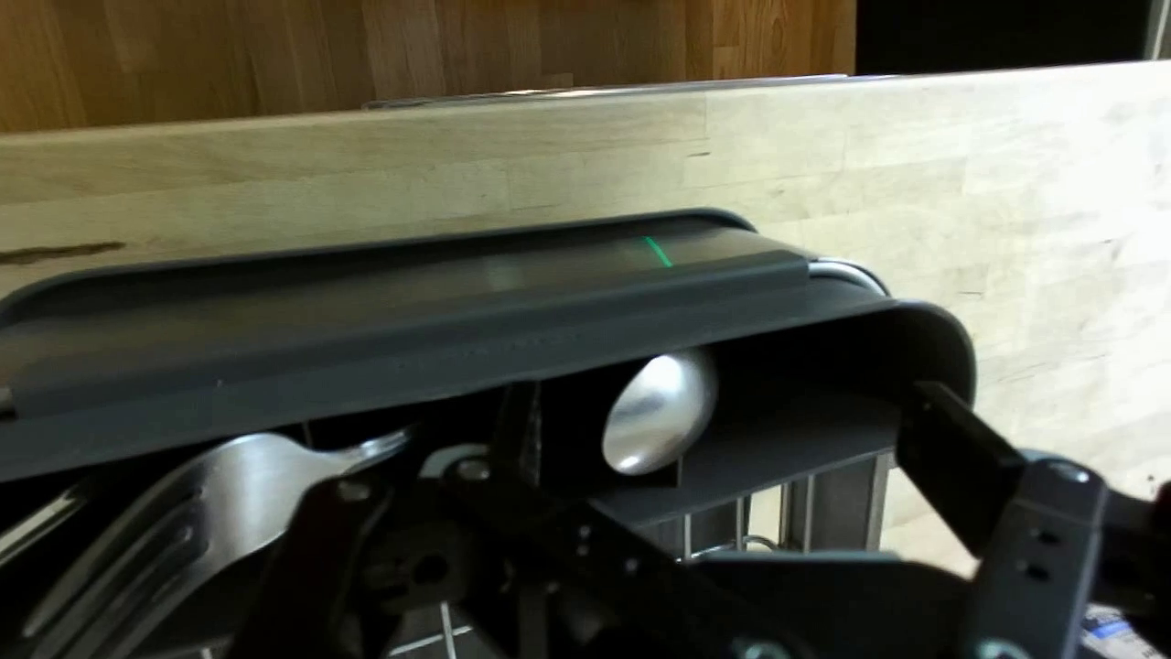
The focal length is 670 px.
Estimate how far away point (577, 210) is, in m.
0.309
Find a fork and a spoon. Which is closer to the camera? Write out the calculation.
Fork: pixel (248, 495), depth ≈ 13.7 cm
Spoon: pixel (661, 414), depth ≈ 17.7 cm
Compare the depths: 13.7 < 17.7
Closer to the camera: fork
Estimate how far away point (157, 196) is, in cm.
24.4
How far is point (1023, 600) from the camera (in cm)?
7.7
